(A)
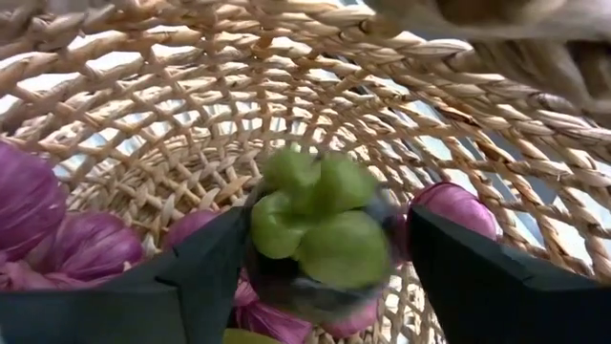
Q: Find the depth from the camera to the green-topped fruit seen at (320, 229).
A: 9.3 cm
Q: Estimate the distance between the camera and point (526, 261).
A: 6.8 cm
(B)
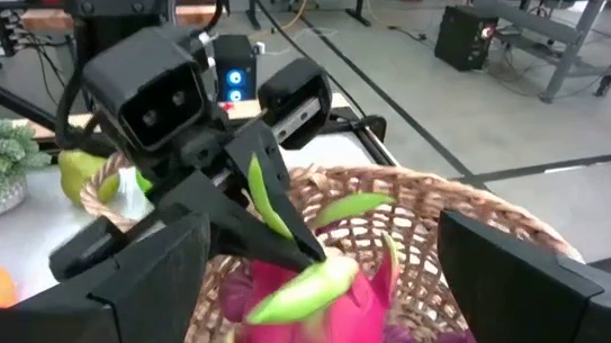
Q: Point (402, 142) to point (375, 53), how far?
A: 158.5 cm
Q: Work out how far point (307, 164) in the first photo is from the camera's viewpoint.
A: 10.0 cm
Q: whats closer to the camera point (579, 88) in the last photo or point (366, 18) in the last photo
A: Point (579, 88) in the last photo
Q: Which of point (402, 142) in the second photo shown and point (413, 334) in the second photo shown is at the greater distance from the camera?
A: Point (402, 142) in the second photo shown
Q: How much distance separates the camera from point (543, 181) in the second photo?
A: 212.4 cm
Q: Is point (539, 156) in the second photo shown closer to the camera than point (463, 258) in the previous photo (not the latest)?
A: No
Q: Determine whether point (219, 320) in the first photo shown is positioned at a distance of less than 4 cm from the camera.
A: No
